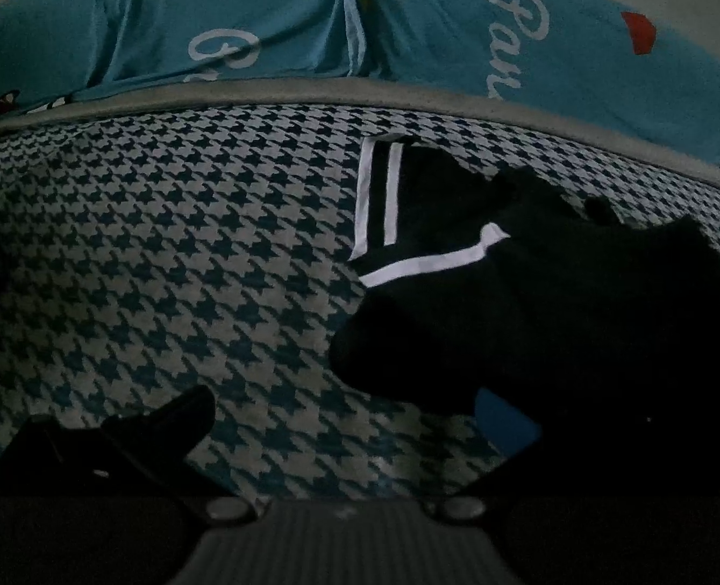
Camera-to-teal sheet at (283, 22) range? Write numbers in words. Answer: Three hundred twenty millimetres.
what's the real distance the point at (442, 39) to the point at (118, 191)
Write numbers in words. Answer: Three hundred twenty-three millimetres.
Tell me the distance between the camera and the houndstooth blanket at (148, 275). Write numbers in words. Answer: Two hundred twenty millimetres.
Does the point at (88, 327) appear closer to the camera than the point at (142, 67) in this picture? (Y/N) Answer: Y.
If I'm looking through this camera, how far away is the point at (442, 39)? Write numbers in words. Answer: Three hundred thirty-one millimetres.
